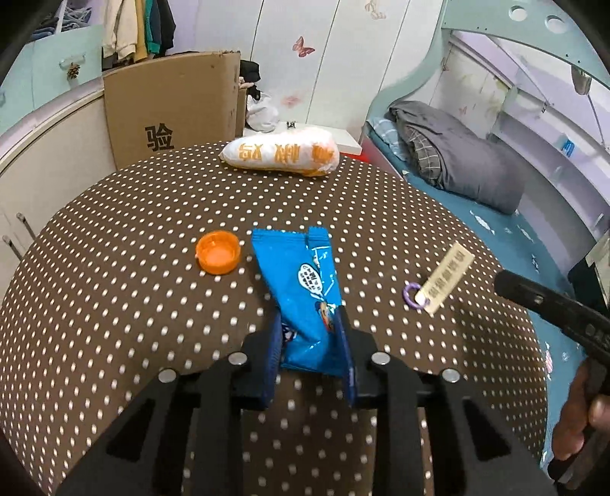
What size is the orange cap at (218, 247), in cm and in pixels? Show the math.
Real size ~ 3.0 cm
Edges: (218, 230), (218, 275)
Size in the image = 275 - 230 = 45 px
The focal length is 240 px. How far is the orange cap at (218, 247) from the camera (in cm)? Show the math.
Distance = focal length * real size / size in the image = 240 * 3.0 / 45 = 16.0 cm
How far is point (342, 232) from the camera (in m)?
0.197
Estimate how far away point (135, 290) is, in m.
0.125
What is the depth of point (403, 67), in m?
1.012
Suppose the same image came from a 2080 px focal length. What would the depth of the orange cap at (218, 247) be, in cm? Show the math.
Distance = focal length * real size / size in the image = 2080 * 3.0 / 45 = 138.7 cm
